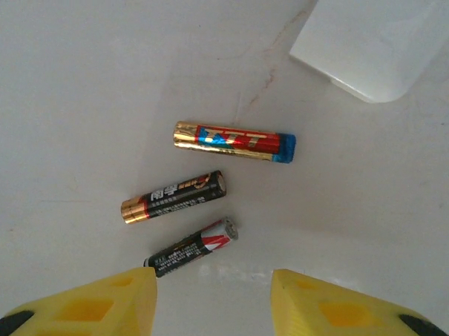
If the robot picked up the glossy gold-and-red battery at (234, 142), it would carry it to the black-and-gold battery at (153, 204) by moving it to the left in the frame.
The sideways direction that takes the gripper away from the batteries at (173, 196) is right.
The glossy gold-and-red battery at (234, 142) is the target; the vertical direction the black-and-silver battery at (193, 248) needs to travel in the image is up.
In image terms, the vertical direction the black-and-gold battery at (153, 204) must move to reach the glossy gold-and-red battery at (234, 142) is up.
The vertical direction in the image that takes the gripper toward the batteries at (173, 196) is up.
